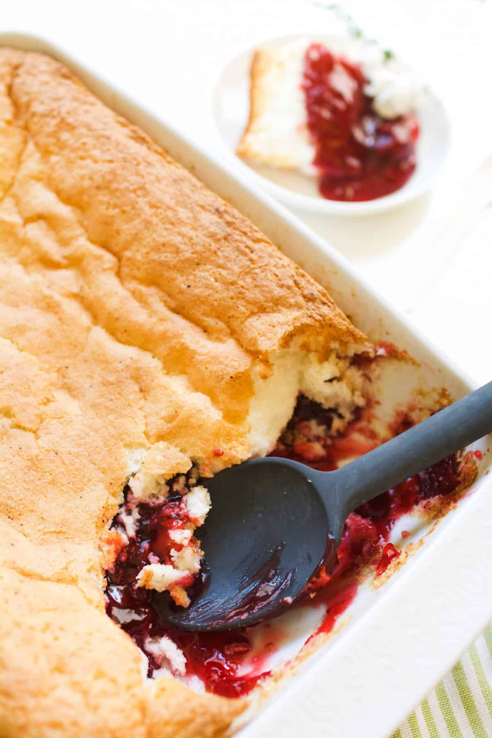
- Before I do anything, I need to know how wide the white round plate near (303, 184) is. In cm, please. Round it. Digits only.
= 14
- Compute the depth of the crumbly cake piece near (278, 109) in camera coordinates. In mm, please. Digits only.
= 540
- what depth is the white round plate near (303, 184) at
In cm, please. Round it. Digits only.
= 53
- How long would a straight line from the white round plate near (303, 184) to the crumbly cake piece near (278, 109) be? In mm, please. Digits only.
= 47
